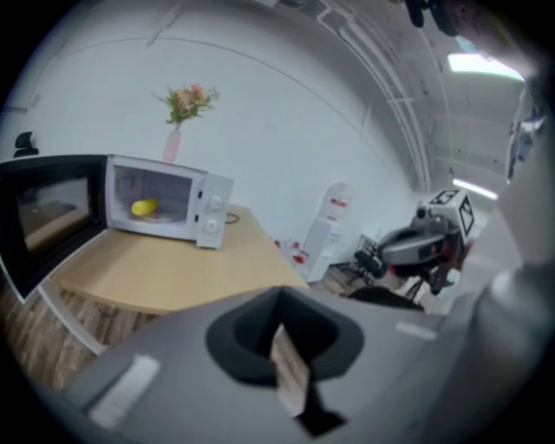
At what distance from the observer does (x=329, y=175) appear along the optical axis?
1453mm

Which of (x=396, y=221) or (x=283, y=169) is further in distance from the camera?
(x=396, y=221)

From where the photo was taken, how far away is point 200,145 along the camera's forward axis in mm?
837

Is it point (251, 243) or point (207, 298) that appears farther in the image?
point (251, 243)

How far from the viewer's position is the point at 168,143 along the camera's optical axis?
38.4 cm

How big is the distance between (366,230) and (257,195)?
7.416 ft

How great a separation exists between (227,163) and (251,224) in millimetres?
567

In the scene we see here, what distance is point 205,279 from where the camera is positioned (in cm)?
29.3

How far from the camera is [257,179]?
112.5cm

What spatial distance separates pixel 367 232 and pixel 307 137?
86.65 inches

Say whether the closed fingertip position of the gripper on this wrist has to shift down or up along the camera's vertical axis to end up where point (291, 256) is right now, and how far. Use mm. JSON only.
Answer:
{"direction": "down", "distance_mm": 259}

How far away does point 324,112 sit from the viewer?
114.9 centimetres

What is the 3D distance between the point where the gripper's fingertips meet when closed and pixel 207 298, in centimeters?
24.3

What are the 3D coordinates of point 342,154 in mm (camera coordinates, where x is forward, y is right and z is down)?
(1430, 794, -832)

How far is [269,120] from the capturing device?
0.98 m

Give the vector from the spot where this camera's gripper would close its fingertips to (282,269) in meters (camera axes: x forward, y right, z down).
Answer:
(0.347, 0.006, 0.120)

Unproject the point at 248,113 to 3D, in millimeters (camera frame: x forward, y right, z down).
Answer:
(893, -249, -907)

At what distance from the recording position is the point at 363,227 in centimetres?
221.6

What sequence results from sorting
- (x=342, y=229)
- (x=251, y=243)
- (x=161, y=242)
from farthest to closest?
1. (x=342, y=229)
2. (x=251, y=243)
3. (x=161, y=242)

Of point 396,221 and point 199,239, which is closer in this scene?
point 199,239

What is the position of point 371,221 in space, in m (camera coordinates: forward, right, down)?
(2.290, 1.863, 0.001)

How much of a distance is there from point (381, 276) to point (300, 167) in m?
1.99

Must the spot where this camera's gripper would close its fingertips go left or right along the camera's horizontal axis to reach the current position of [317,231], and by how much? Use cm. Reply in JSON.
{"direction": "right", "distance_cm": 46.2}

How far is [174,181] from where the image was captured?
0.51 meters

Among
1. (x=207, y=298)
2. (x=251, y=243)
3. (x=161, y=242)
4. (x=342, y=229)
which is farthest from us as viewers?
(x=342, y=229)

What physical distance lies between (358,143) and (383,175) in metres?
1.02

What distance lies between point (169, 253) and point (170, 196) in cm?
35.8
